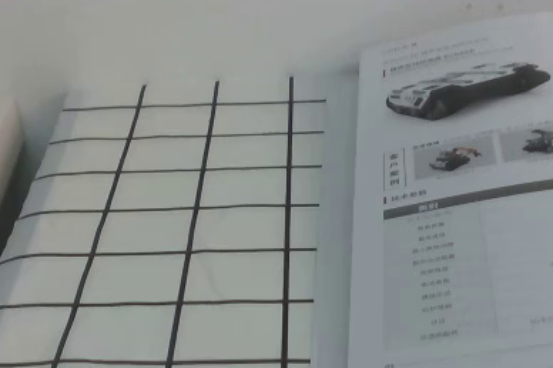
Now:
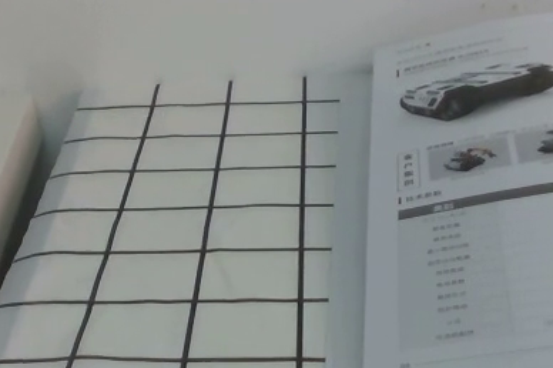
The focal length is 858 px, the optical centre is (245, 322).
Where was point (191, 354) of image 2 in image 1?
[176, 357]
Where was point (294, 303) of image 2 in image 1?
[279, 304]
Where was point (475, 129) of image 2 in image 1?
[460, 128]
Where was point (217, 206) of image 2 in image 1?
[203, 206]
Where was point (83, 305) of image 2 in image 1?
[67, 308]
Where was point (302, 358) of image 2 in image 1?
[287, 360]
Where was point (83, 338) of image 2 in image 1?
[67, 342]
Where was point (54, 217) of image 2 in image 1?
[39, 219]
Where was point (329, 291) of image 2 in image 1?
[315, 292]
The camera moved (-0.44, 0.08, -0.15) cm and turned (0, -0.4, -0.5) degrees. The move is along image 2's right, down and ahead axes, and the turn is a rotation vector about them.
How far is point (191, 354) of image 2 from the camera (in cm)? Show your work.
Match in image 1: (176, 357)
Lens distortion: small
Without the rotation = (176, 357) rotated by (0, 0.4, 0.5) degrees = (182, 356)
Parallax in x = 182 - 191 = -9 px, too small to triangulate
Estimated depth ≈ 37.9 cm
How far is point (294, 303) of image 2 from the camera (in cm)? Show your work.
Match in image 1: (279, 304)
Lens distortion: small
Without the rotation = (279, 304) rotated by (0, 0.4, 0.5) degrees = (285, 304)
Parallax in x = 285 - 294 = -9 px, too small to triangulate
Estimated depth ≈ 40.0 cm
